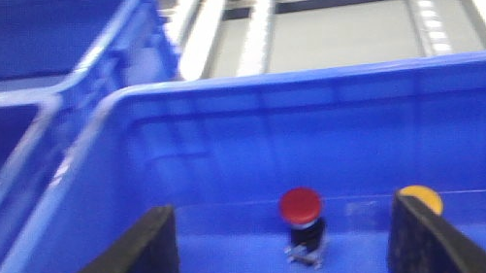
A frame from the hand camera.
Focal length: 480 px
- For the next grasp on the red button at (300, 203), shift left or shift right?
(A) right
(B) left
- (A)
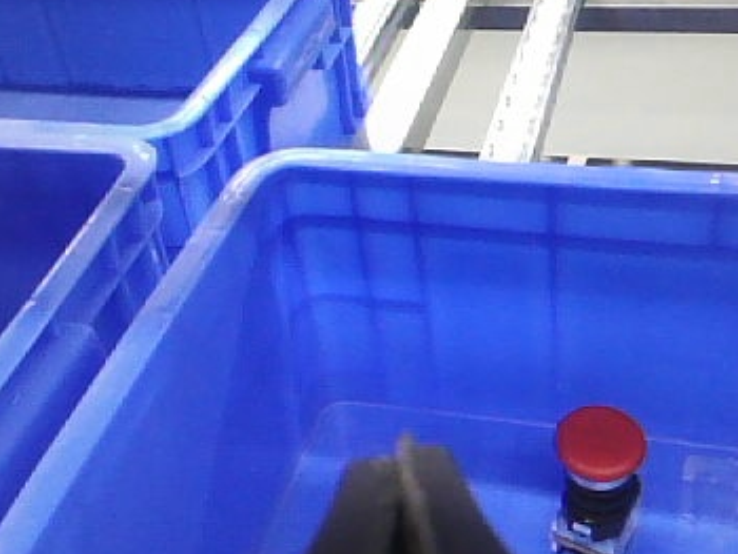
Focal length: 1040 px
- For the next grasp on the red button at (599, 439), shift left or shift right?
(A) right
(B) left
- (A)
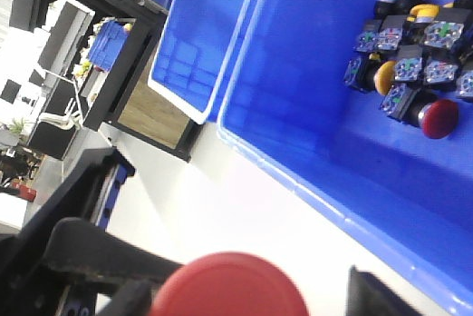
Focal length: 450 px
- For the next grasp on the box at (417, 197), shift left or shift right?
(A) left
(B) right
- (B)
